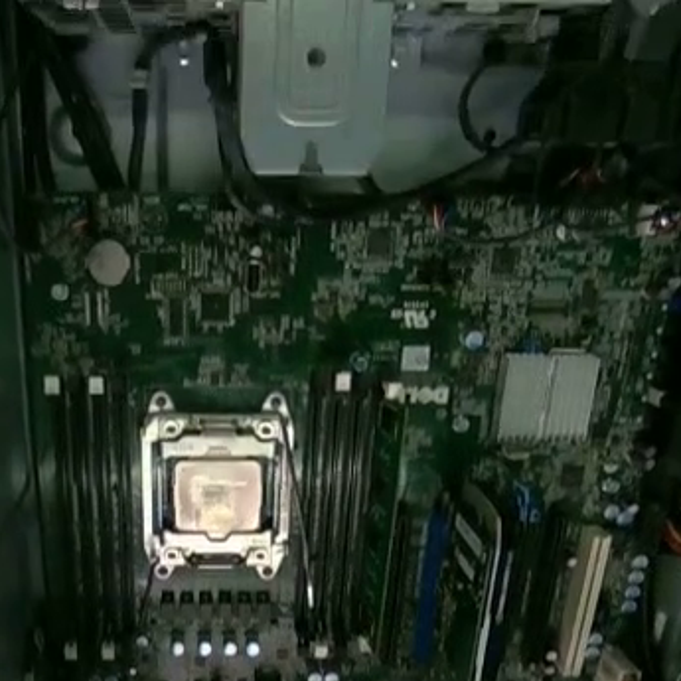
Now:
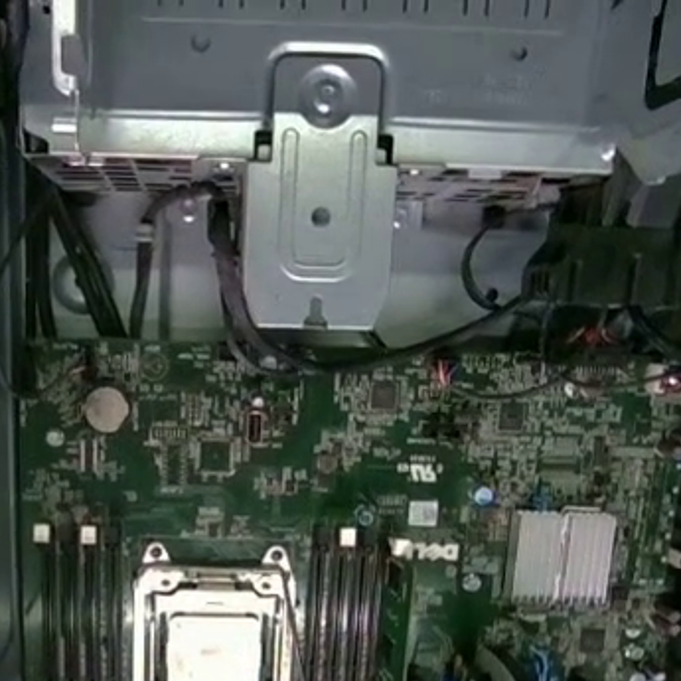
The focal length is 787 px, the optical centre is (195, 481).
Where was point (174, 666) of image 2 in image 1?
[181, 507]
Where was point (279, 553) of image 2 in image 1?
[278, 400]
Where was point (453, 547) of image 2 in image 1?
[443, 391]
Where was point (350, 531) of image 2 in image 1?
[345, 377]
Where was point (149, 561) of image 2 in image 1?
[154, 410]
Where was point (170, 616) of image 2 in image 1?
[176, 461]
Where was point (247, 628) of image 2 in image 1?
[249, 471]
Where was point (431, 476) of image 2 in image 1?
[424, 322]
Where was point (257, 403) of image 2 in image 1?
[255, 253]
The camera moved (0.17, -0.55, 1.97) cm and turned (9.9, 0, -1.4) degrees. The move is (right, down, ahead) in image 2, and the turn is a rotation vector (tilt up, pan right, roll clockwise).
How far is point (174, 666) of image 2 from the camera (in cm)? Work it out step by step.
Match in image 1: (181, 507)
Lens distortion: small
With the camera's turn undone = (181, 507) rotated by (-9.9, 0, 1.4) degrees = (178, 645)
Disparity in y = 645 - 666 = -21 px
Pixels from centre = 645 - 481 = 164 px
Depth = (focal length * move down - pixels from centre * move ahead) / disparity = (787 * (-0.55) - 164 * 1.97) / (-21) = (-432.85 - 323.08) / (-21) = -755.93 / (-21) = 36.0 cm
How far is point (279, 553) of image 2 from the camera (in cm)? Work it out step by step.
Match in image 1: (278, 400)
Lens distortion: small
With the camera's turn undone = (278, 400) rotated by (-9.9, 0, 1.4) degrees = (278, 538)
Disparity in y = 538 - 553 = -15 px
Pixels from centre = 538 - 481 = 57 px
Depth = (focal length * move down - pixels from centre * move ahead) / disparity = (787 * (-0.55) - 57 * 1.97) / (-15) = (-432.85 - 112.29) / (-15) = -545.14 / (-15) = 36.3 cm
